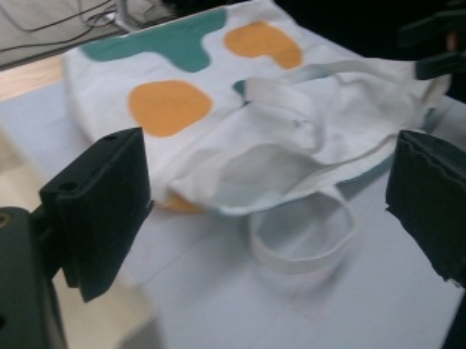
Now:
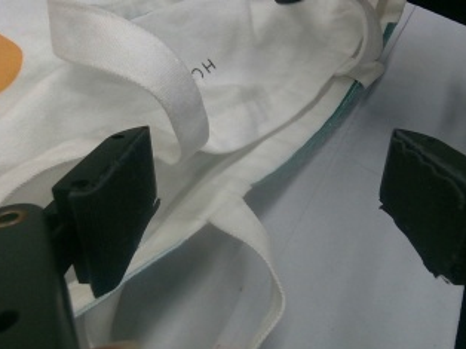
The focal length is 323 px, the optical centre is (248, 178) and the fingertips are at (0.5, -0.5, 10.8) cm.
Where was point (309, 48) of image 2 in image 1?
[375, 117]
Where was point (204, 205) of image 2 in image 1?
[312, 185]
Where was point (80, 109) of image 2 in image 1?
[249, 130]
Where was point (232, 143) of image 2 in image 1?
[327, 160]
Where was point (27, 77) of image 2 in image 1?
[213, 114]
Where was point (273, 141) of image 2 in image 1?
[350, 165]
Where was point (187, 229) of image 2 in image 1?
[305, 192]
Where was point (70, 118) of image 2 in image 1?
[245, 133]
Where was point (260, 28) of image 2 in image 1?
[345, 103]
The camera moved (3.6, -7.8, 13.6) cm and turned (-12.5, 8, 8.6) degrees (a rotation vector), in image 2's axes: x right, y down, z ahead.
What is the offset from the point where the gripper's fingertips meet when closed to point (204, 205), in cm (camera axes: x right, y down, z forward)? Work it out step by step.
Match in image 1: (312, 185)
Lens distortion: small
Corrected for the turn = (312, 185) rotated by (12.5, -8, -8.6) degrees = (262, 108)
Disparity in y = 108 - 205 = -97 px
Pixels from centre = 108 - 178 = -70 px
Depth = (focal length * move down - pixels from centre * move ahead) / disparity = (323 * (-7.8) - (-70) * 13.6) / (-97) = (-2519.4 - (-952)) / (-97) = -1567.4 / (-97) = 16.2 cm
Right of the camera = (x - centre x) * depth / focal length = (204 - 248) * 16.2 / 323 = -2.2 cm
Down from the camera = (y - centre y) * depth / focal length = (205 - 178) * 16.2 / 323 = 1.4 cm
Offset = (right, down, depth) - fingertips = (-2.2, 1.4, 16.2) - (0.5, -0.5, 10.8) = (-2.7, 1.9, 5.4) cm
Between the fingers? no
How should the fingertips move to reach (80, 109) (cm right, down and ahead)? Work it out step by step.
Match in image 1: (249, 130)
Lens distortion: small
Corrected for the turn = (249, 130) rotated by (12.5, -8, -8.6) degrees = (189, 57)
Disparity in x = 189 - 80 = 109 px
Pixels from centre = 189 - 248 = -59 px
Depth = (focal length * move right - pixels from centre * move ahead) / disparity = (323 * 3.6 - (-59) * 13.6) / 109 = (1162.8 - (-802.4)) / 109 = 1965.2 / 109 = 18.0 cm
Right of the camera = (x - centre x) * depth / focal length = (80 - 248) * 18.0 / 323 = -9.4 cm
Down from the camera = (y - centre y) * depth / focal length = (109 - 178) * 18.0 / 323 = -3.8 cm
Offset = (right, down, depth) - fingertips = (-9.4, -3.8, 18.0) - (0.5, -0.5, 10.8) = (-9.9, -3.3, 7.2) cm
Between the fingers? no
